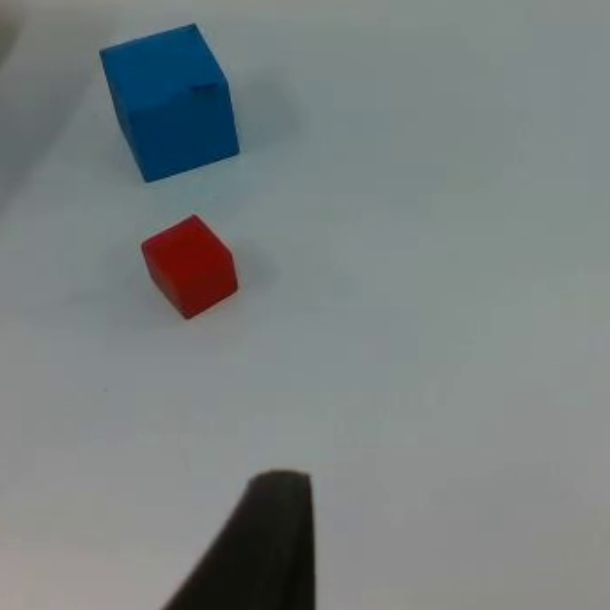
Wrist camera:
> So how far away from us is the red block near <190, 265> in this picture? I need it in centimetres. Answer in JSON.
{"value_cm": 46.4}
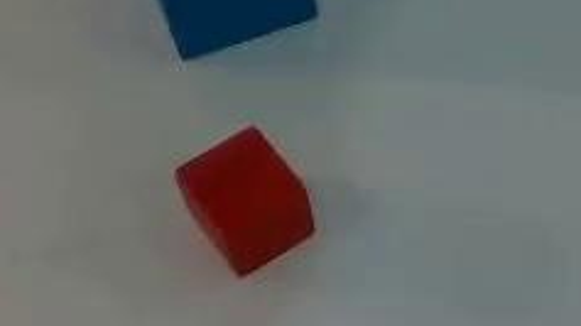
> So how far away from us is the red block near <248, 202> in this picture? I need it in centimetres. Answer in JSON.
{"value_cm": 44.1}
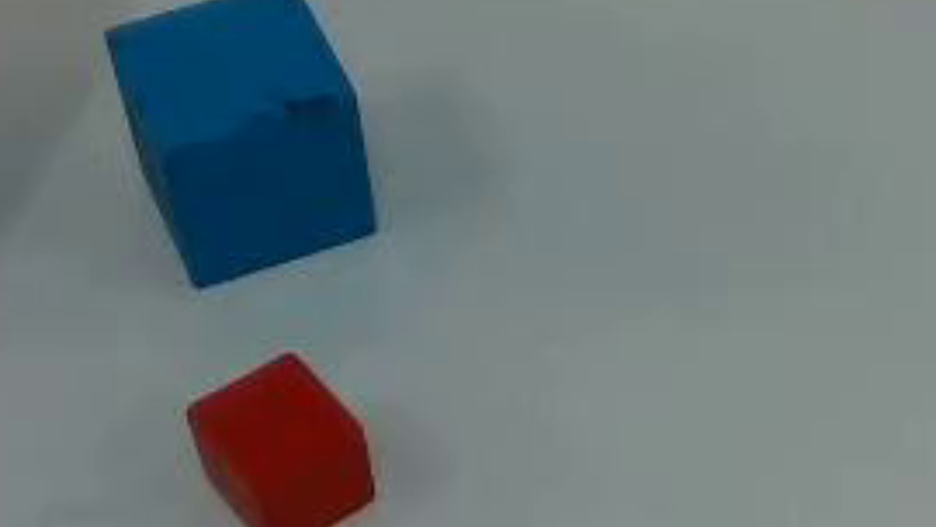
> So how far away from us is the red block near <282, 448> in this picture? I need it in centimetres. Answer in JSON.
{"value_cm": 46.4}
